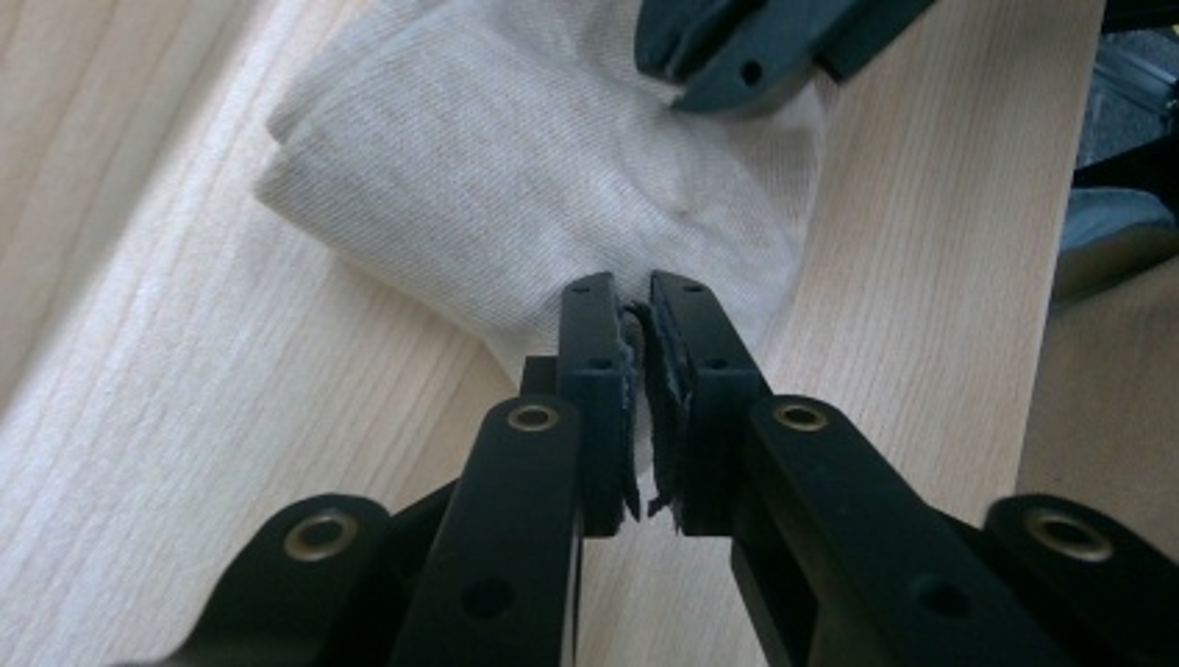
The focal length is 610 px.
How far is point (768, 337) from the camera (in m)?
0.136
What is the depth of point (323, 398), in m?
0.116
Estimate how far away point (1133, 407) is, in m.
0.172
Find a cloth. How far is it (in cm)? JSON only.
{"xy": [493, 165], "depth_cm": 8.8}
